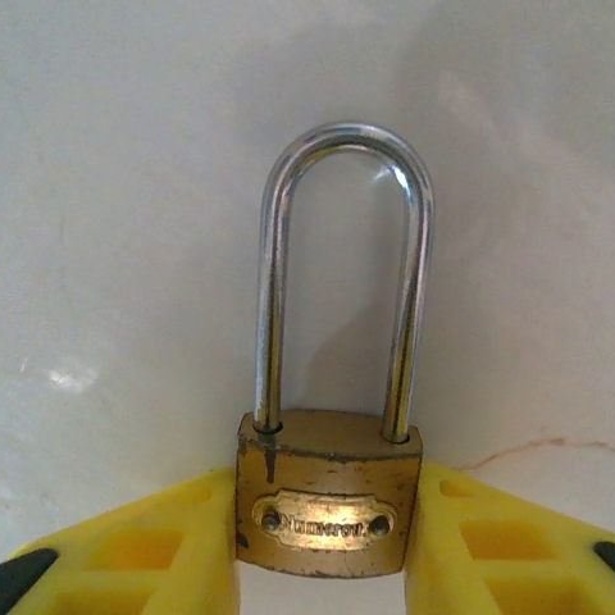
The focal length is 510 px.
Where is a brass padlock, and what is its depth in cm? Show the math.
Pixel: (328, 477)
Edges: (322, 575), (349, 124)
Span in the image = √((349 − 322)² + (575 − 124)²) = 452 px
True span ≈ 7.0 cm
Depth = focal length × true span / span in the image = 510 × 7.0 / 452 = 7.9 cm
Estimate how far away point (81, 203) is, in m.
0.08
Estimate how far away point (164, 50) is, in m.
0.07
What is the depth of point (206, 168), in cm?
7.4
